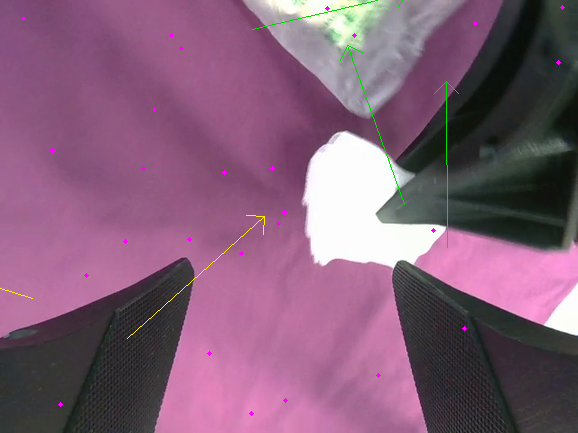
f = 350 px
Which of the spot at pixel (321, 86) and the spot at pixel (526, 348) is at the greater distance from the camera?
The spot at pixel (321, 86)
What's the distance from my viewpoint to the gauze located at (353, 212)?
Around 6.9 in
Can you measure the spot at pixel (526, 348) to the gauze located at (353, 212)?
Around 4.5 in
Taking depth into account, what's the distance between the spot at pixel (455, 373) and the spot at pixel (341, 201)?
Around 3.8 in
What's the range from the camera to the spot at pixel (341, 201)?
Around 6.7 in
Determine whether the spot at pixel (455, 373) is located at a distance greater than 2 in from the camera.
Yes
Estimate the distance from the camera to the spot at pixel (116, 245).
Around 7.5 in
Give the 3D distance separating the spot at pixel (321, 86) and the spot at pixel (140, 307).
Around 5.2 in
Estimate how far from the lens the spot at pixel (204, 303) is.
Around 9.0 in
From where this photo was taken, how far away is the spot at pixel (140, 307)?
Around 3.9 in
